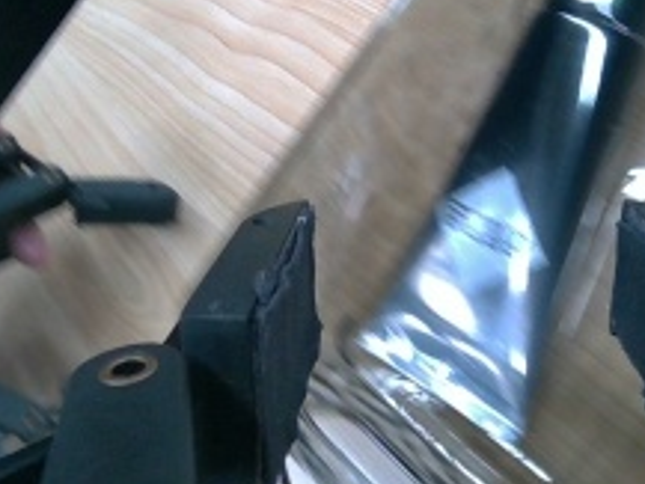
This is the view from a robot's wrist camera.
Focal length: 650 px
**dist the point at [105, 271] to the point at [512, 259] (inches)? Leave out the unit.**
7.8

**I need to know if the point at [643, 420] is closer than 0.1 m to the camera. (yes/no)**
No.

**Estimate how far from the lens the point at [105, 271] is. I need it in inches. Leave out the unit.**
12.4

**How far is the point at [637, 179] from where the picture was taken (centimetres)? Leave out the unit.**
19.2

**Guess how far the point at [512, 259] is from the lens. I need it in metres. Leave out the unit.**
0.195

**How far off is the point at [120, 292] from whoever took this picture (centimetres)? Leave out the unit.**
30.6

